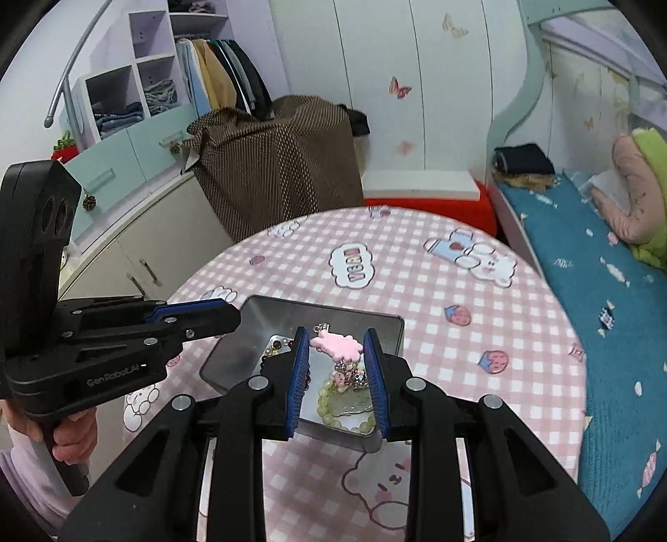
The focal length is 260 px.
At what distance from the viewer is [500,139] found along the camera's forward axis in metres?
1.051

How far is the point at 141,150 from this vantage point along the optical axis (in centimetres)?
67.8

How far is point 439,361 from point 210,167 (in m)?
0.982

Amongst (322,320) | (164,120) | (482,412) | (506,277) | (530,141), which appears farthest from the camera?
(530,141)

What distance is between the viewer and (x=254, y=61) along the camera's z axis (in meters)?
1.043

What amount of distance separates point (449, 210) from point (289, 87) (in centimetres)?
111.2

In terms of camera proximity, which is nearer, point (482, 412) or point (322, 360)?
point (482, 412)

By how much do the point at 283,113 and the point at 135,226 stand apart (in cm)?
86.7

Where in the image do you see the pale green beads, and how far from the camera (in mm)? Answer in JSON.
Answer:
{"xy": [329, 410], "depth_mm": 198}

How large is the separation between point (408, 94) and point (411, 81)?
0.262ft

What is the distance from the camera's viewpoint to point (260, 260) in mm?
396

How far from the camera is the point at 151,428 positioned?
0.050m

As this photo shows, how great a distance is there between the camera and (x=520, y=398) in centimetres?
16.4

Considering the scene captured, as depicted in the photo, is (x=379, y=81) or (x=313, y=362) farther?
(x=379, y=81)

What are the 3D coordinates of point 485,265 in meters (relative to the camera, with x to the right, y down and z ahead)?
(0.198, -0.007, 0.296)

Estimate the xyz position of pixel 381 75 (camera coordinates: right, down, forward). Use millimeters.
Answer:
(253, -1030, 1057)

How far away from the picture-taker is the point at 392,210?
0.429m

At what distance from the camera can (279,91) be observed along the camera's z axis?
1178 millimetres
